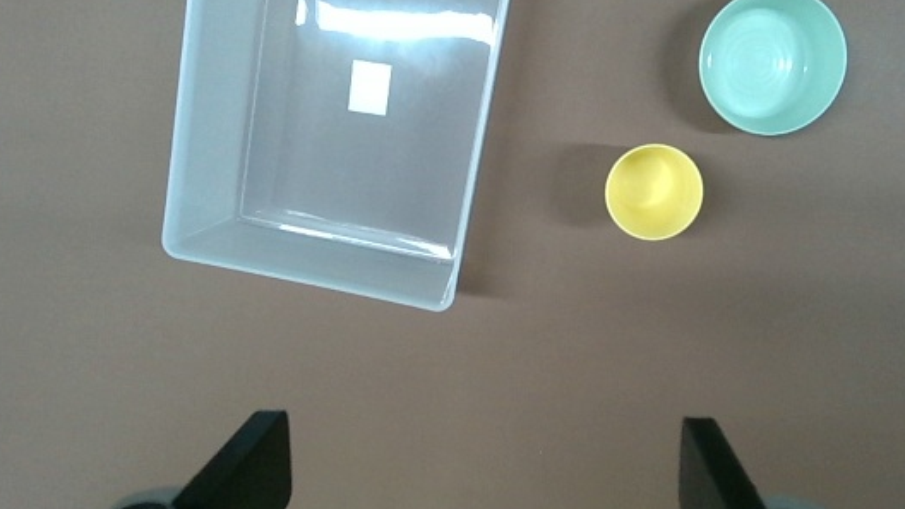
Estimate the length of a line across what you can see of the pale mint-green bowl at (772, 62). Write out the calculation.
True span ≈ 11.7 cm
Opposite edges: (700, 60), (845, 60)
Apparent span = 845 - 700 = 145 px
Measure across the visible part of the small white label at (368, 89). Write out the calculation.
True span ≈ 4.6 cm
Opposite edges: (366, 114), (372, 62)
Apparent span = √((372 - 366)² + (114 - 62)²) = 52 px
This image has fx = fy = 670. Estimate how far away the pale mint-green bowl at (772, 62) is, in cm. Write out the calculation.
Depth = focal length · true span / apparent span = 670 · 11.7 / 145 = 54.1 cm
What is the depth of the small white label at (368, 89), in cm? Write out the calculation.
Depth = focal length · true span / apparent span = 670 · 4.6 / 52 = 59.3 cm
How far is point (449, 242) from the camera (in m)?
0.624
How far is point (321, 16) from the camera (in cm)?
59.6
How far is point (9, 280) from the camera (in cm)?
64.8
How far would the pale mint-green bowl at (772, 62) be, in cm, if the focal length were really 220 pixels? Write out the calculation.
Depth = focal length · true span / apparent span = 220 · 11.7 / 145 = 17.8 cm
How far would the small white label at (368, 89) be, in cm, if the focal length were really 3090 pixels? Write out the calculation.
Depth = focal length · true span / apparent span = 3090 · 4.6 / 52 = 273.3 cm
